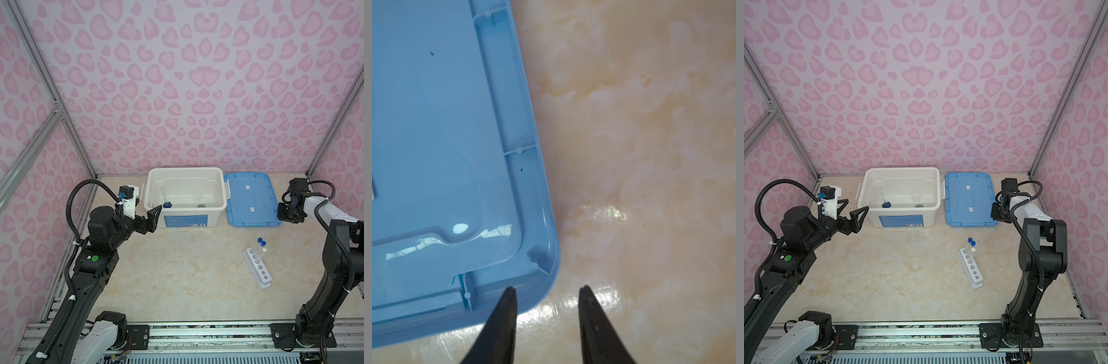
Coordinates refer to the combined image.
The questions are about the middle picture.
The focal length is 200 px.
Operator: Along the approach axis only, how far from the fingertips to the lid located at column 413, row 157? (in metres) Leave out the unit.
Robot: 0.063
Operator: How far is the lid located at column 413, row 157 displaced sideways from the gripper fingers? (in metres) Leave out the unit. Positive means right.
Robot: -0.083
